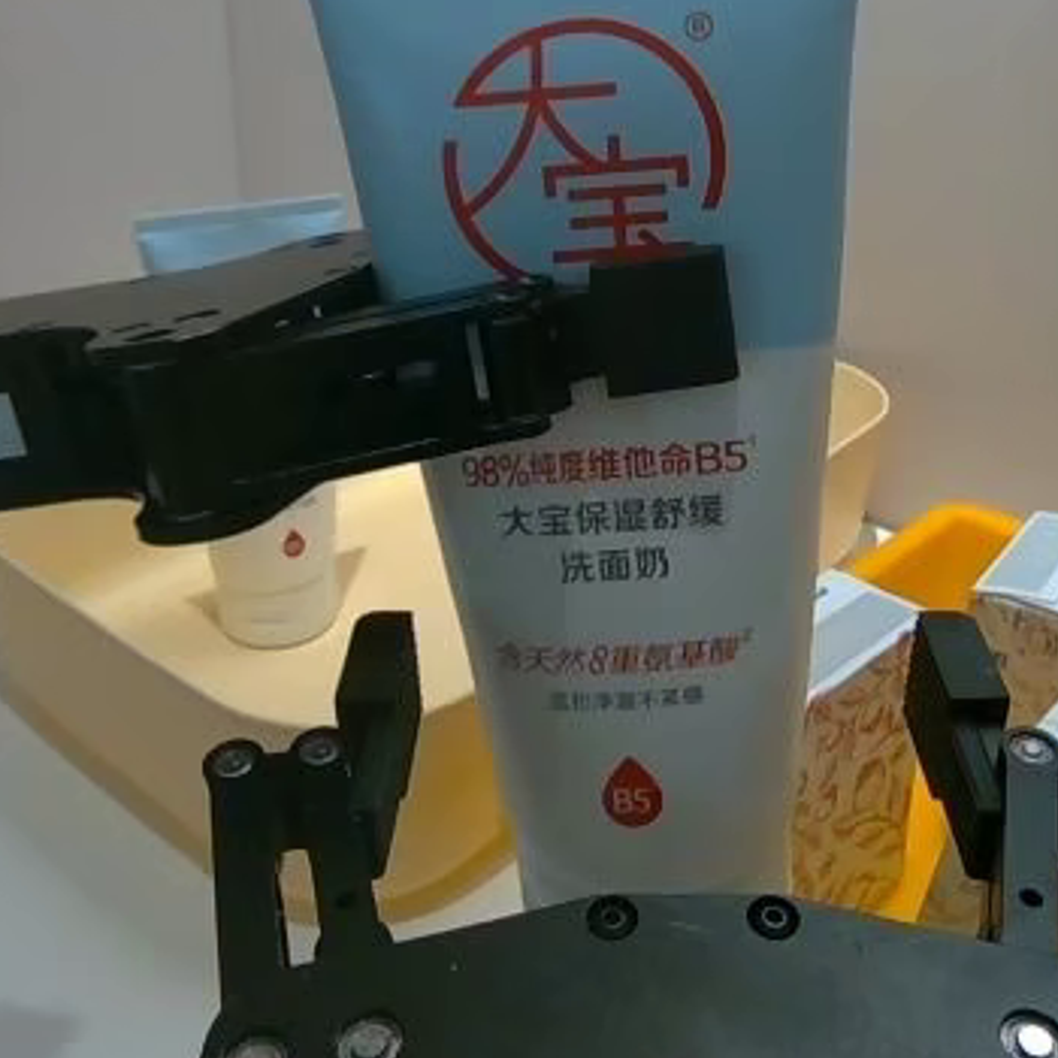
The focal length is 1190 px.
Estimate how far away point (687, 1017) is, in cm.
11.0
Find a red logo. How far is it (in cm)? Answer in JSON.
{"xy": [606, 68], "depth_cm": 15.5}
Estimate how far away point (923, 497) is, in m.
0.574
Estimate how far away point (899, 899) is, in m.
0.359
